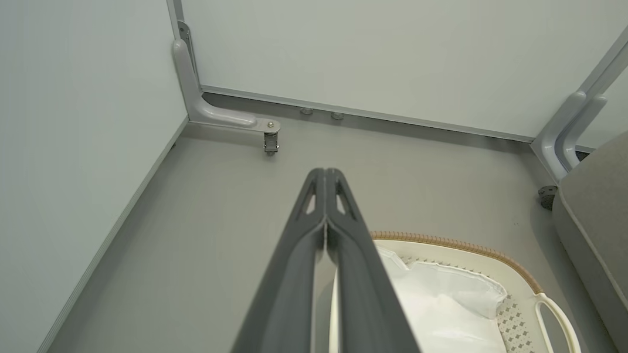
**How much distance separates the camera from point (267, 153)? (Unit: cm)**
71.5 cm.

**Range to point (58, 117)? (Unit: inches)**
12.4 in.

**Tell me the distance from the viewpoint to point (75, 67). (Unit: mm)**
324 mm.

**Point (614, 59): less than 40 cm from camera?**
No.

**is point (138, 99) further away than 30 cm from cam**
Yes.

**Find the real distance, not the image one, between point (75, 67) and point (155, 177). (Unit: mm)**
343 mm.

